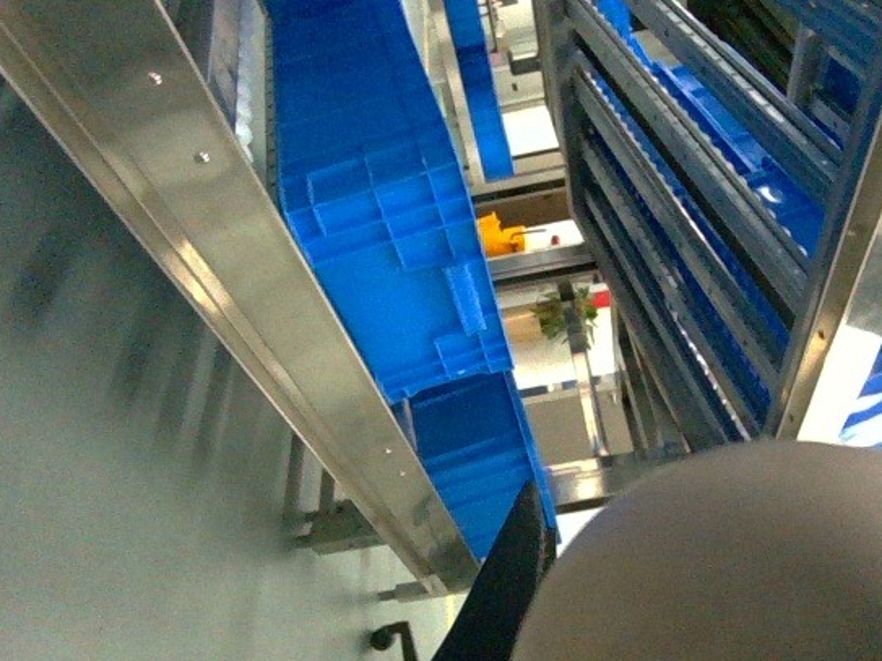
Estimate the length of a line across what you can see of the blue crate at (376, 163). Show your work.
Physical size ≈ 15.5 cm
Opposite edges: (280, 194), (451, 140)
Apparent size = sqrt((451 - 280)^2 + (194 - 140)^2) = 179 px
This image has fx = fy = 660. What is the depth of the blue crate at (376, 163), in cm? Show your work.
Depth = focal length * physical size / apparent size = 660 * 15.5 / 179 = 57.2 cm
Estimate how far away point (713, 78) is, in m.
0.947
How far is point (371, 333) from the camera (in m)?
0.690
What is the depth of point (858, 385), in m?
0.739
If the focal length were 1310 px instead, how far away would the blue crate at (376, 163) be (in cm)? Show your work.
Depth = focal length * physical size / apparent size = 1310 * 15.5 / 179 = 113.4 cm
